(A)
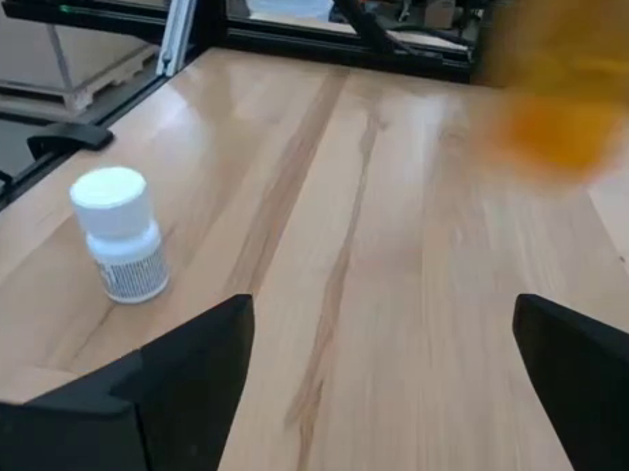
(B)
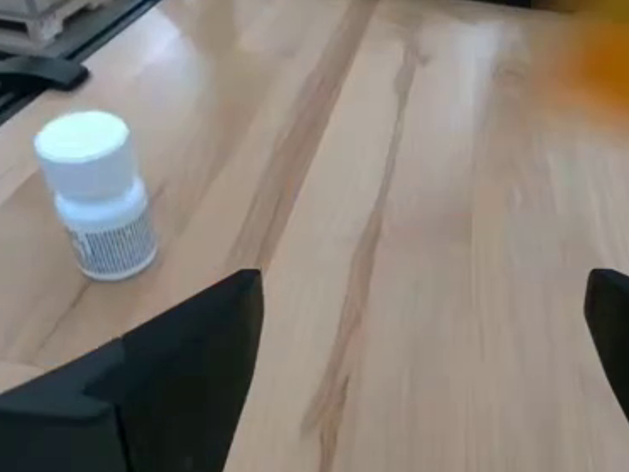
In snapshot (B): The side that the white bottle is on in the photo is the left.
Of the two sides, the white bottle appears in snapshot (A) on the left.
